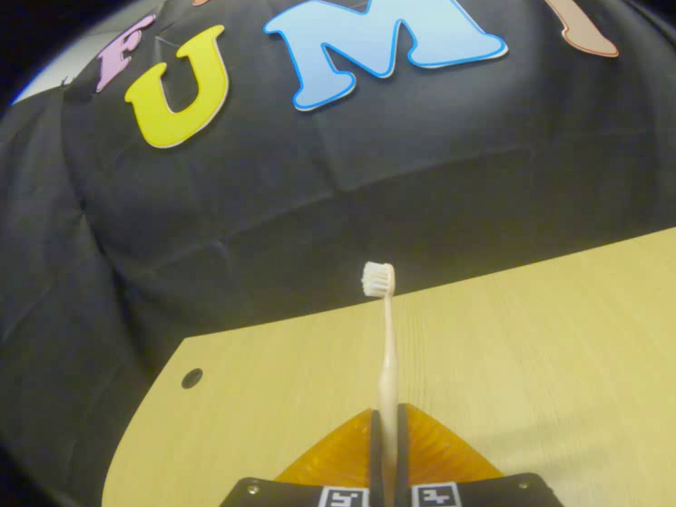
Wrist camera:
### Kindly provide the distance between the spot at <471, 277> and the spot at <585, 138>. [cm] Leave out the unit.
34.0

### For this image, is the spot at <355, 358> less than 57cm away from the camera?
Yes.

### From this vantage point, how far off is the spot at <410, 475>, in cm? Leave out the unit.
7.0

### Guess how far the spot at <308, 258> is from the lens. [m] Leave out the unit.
0.513

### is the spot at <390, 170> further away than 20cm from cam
Yes.

